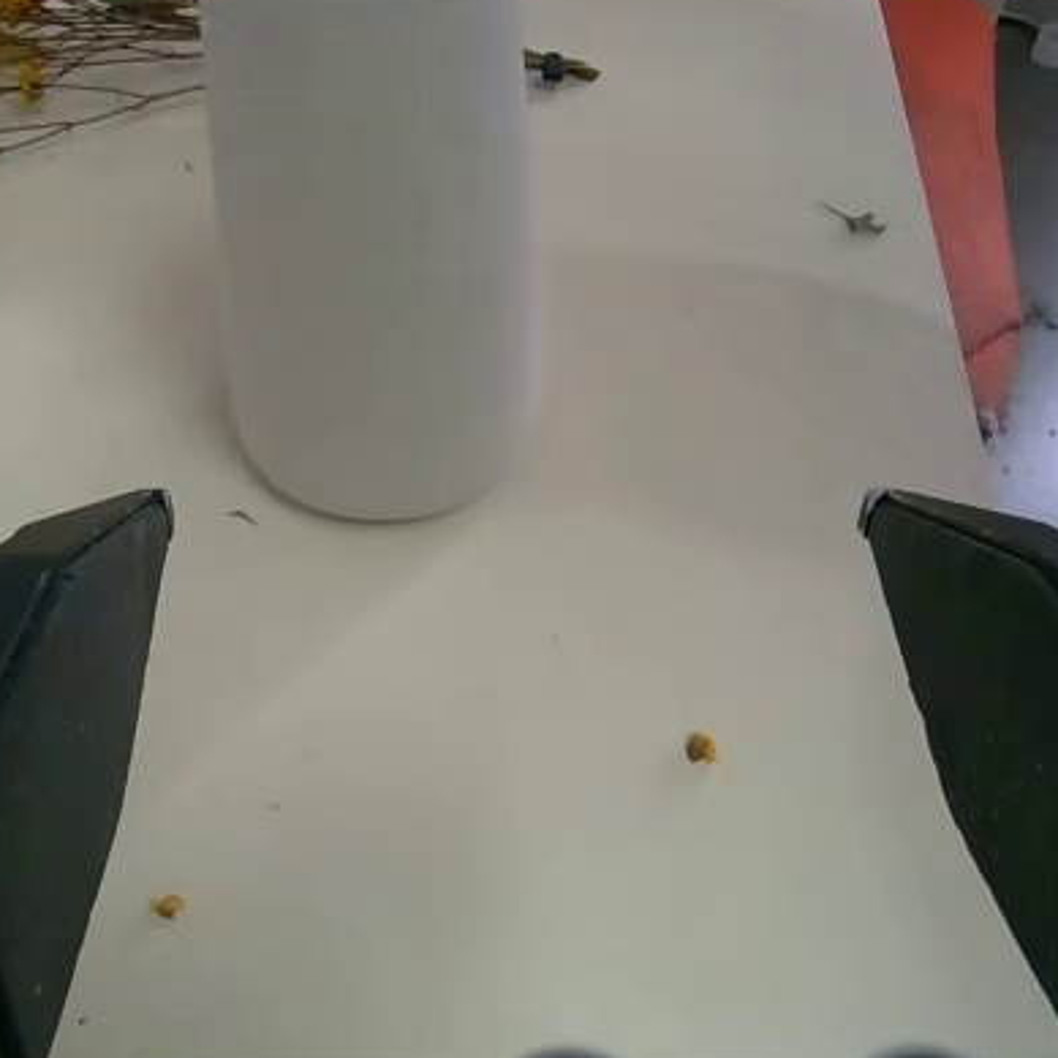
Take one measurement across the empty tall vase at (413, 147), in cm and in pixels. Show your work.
Actual size: about 6.7 cm
Endpoints: (212, 162), (527, 140)
Size in the image = sqrt((527 - 212)^2 + (162 - 140)^2) = 316 px
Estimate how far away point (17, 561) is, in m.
0.078
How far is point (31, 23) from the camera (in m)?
0.375
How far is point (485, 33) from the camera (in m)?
0.200
